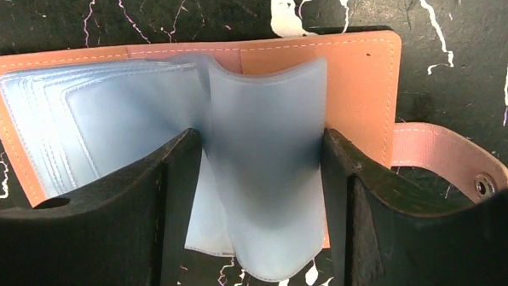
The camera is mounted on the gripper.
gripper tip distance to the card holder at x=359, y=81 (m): 0.046
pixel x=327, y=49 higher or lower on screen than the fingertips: higher
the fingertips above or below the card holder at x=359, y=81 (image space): below
